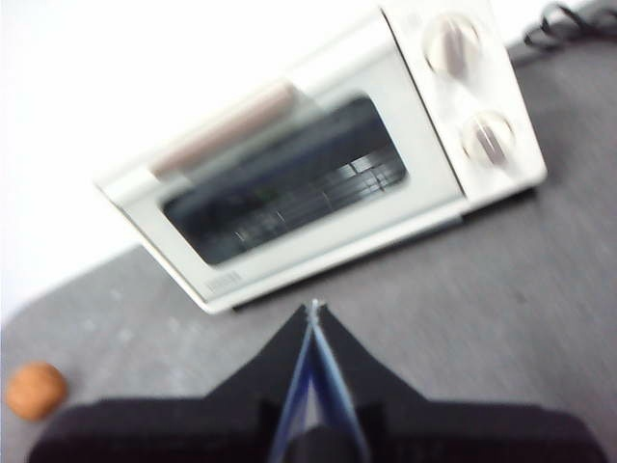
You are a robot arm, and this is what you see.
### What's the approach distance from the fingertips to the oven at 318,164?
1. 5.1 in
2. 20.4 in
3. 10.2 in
3. 10.2 in

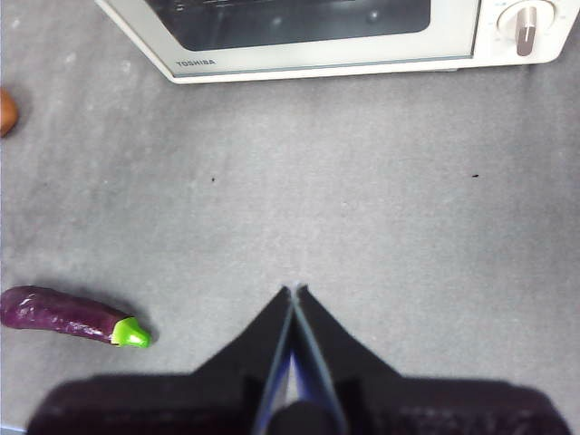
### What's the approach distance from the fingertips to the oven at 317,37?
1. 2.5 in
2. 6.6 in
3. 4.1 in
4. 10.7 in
4. 10.7 in

